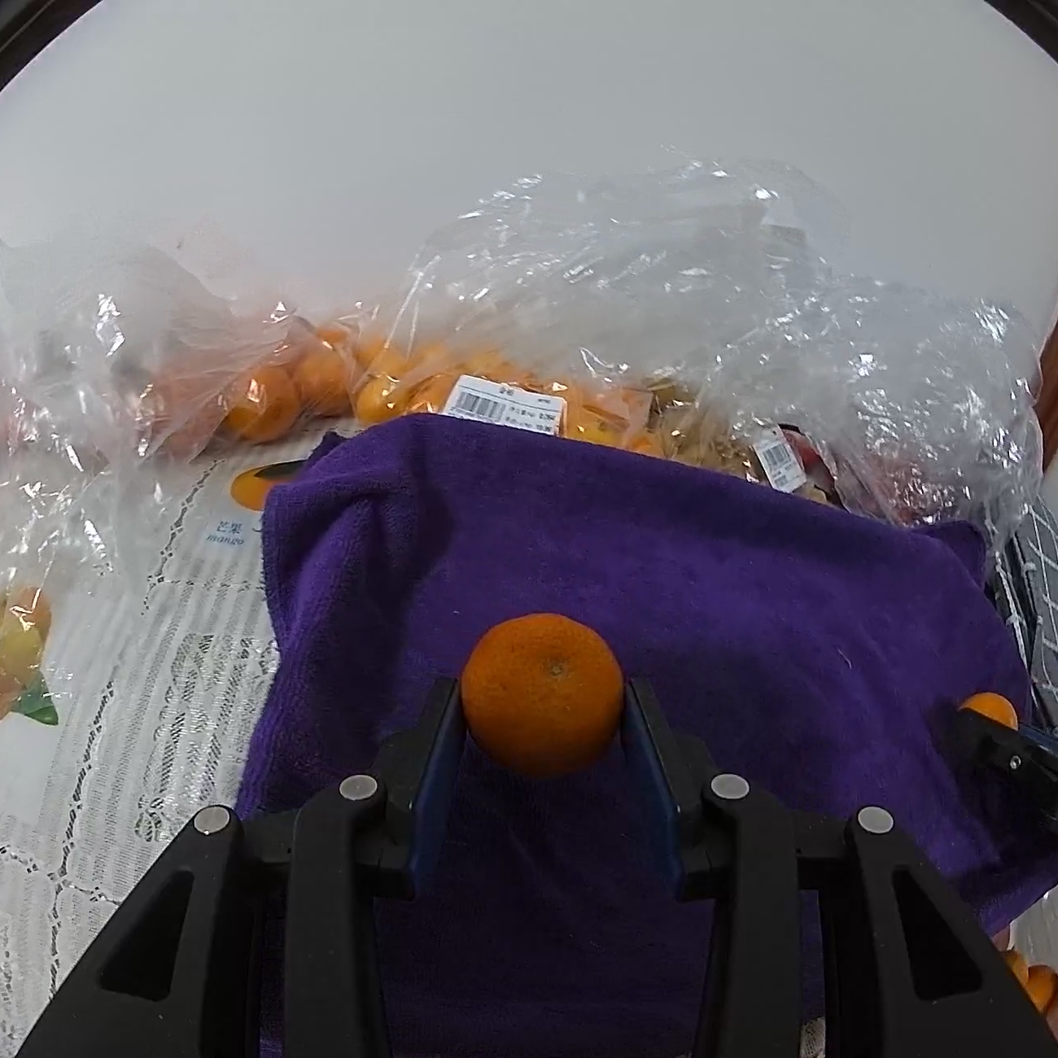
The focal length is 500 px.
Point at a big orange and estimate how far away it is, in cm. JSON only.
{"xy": [539, 681], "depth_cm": 10.7}
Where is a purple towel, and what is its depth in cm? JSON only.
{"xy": [819, 640], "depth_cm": 20.0}
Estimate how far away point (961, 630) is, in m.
0.212
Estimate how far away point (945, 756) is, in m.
0.158
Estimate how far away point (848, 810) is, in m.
0.141
